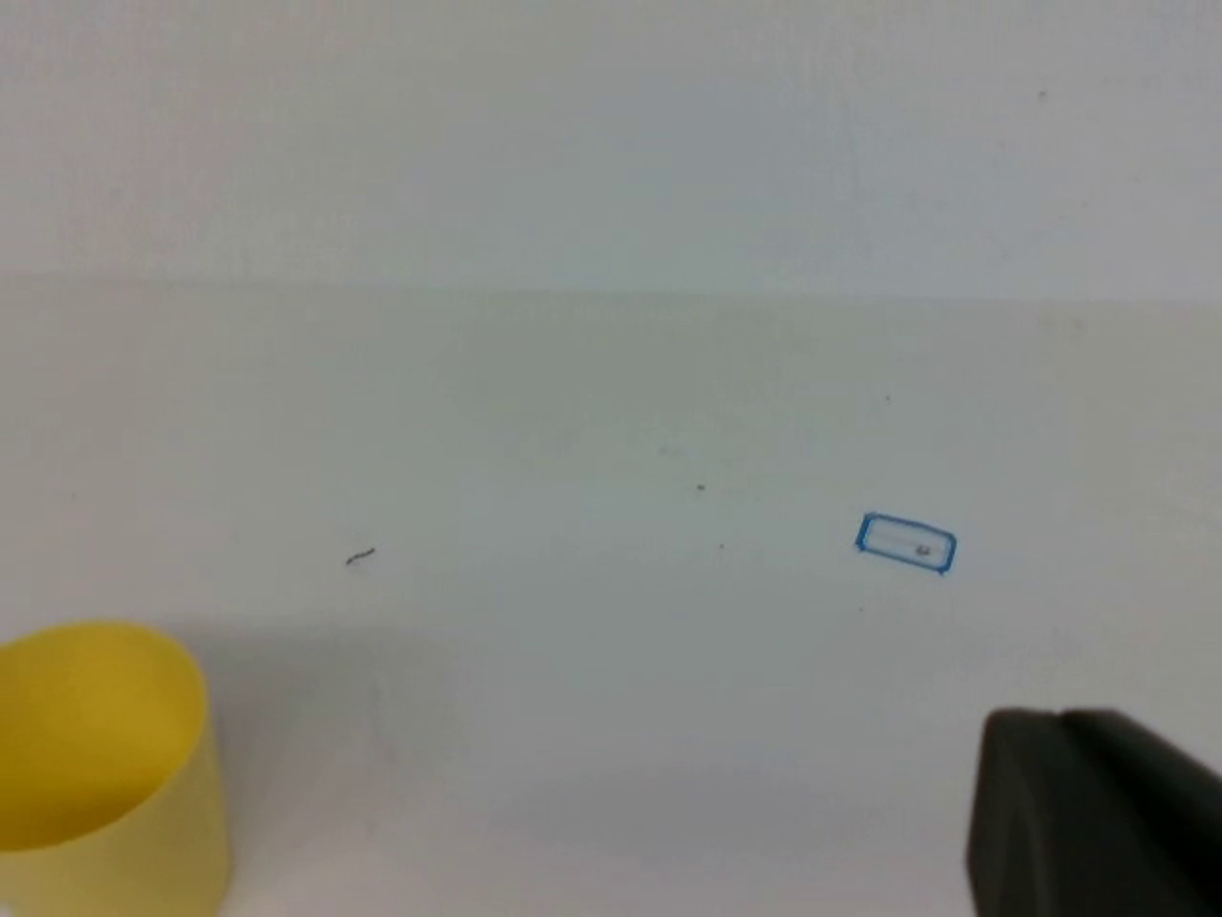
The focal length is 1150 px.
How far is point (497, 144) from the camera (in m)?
0.56
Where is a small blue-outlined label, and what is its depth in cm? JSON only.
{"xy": [905, 545], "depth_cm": 48.9}
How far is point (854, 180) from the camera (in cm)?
57.5
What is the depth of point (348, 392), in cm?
54.7
